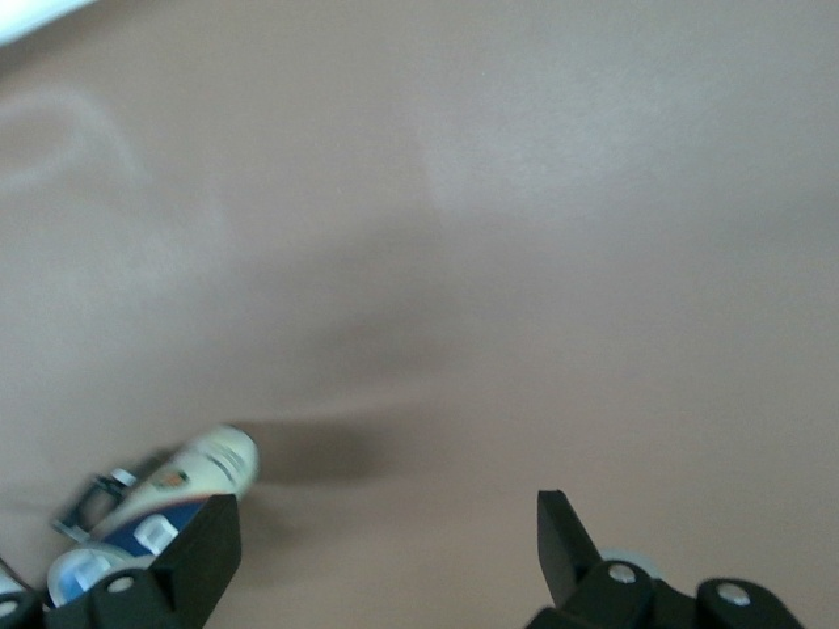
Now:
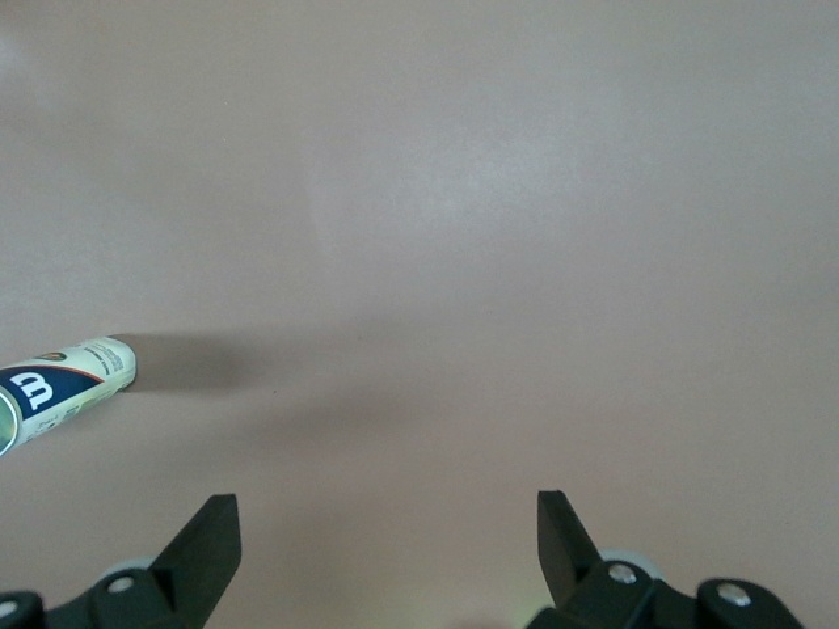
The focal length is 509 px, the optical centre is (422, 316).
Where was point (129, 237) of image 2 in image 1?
[238, 315]
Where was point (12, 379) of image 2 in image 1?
[136, 533]
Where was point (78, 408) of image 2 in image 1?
hidden
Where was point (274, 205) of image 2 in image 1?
[405, 266]
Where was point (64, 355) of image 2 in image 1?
[187, 476]
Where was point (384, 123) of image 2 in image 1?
[542, 153]
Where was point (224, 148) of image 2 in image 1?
[341, 202]
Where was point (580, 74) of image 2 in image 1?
[823, 55]
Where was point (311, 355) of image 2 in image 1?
[457, 440]
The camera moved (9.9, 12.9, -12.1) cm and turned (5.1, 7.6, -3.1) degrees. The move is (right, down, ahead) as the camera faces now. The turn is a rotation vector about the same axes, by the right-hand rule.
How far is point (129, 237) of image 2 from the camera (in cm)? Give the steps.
Match in image 1: (238, 315)
Lens distortion: small
Without the rotation = (238, 315) rotated by (-5.1, -7.6, 3.1) degrees = (156, 349)
Parallax in y = 349 - 237 = 112 px
Pixels from centre = 349 - 316 = 33 px
Depth = (focal length · move down - pixels from centre · move ahead) / parallax = (509 · 12.9 - 33 · (-12.1)) / 112 = (6566.1 - (-399.3)) / 112 = 6965.4 / 112 = 62.2 cm
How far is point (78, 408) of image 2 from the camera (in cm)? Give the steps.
Match in image 1: hidden, so can't triangulate
Estimated depth ≈ 52.6 cm
